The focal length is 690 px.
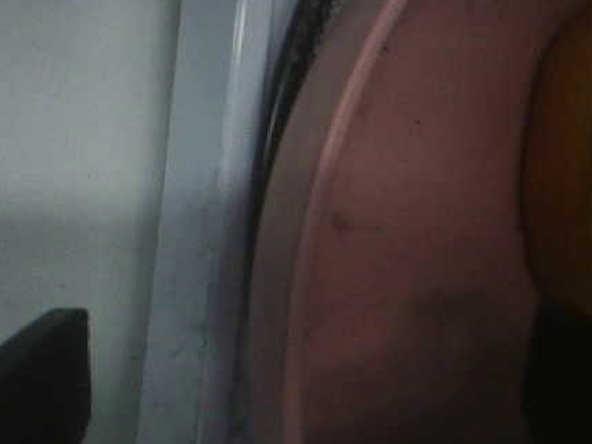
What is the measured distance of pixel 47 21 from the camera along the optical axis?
166 millimetres

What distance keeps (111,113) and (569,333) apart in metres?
0.122

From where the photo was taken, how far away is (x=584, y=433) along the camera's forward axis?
10.2cm

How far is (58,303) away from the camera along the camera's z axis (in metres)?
0.176

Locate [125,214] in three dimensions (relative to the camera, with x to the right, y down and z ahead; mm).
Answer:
(-45, -2, 183)

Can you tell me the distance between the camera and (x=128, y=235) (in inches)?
7.23

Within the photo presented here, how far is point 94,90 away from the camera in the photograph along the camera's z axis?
0.174 m

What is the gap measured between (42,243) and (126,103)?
4.1 cm

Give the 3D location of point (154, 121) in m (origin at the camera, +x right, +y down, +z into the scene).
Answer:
(-0.038, -0.027, 0.183)

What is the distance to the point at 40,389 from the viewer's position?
10.1cm

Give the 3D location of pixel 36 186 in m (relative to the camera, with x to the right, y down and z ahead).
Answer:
(-0.063, -0.009, 0.170)

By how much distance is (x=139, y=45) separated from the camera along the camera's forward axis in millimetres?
178

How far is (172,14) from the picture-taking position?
0.181 m

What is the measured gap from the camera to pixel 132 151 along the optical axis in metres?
0.182
